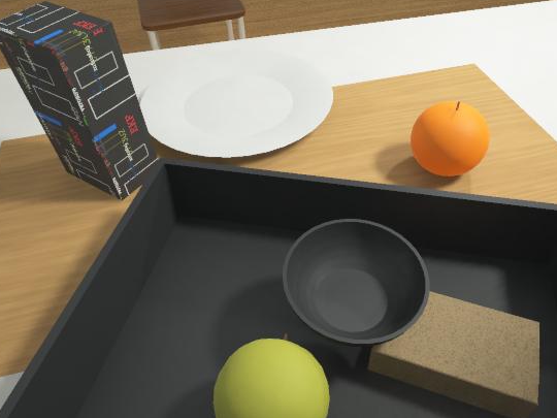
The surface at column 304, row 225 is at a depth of 44.6 cm.
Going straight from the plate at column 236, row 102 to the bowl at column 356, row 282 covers 34.7 cm.
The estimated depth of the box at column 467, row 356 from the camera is 31.7 cm.
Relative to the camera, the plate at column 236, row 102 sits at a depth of 61.8 cm.
